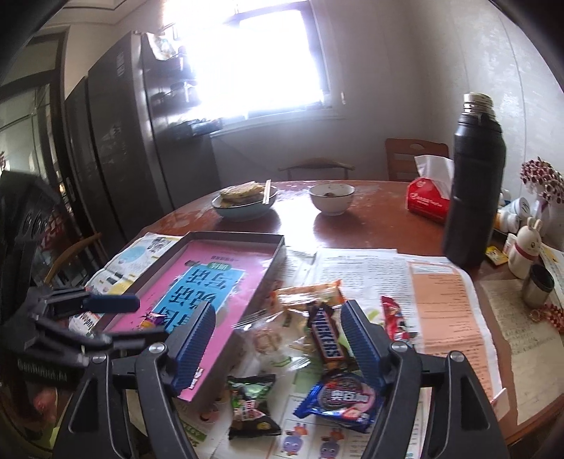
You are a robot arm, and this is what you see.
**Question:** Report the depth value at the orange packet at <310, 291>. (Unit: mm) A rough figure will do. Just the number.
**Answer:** 274

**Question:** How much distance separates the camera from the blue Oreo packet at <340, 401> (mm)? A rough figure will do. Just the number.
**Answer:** 149

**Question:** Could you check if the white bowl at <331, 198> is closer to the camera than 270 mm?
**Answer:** No.

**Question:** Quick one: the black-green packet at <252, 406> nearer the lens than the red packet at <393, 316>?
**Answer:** Yes.

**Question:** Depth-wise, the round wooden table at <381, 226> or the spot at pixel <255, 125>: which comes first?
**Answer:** round wooden table at <381, 226>

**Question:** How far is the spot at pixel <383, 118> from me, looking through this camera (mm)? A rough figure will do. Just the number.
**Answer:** 1062

